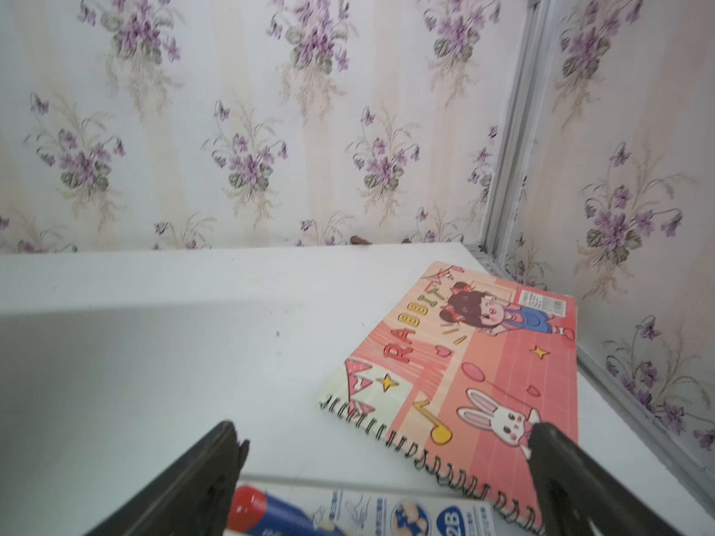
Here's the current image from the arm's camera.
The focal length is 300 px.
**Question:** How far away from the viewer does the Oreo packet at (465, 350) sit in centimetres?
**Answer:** not visible

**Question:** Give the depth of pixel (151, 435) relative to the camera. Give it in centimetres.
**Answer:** about 23.2 cm

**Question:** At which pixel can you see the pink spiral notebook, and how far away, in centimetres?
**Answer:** (481, 371), 27.0 cm

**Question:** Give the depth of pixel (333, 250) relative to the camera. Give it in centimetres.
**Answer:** about 50.9 cm

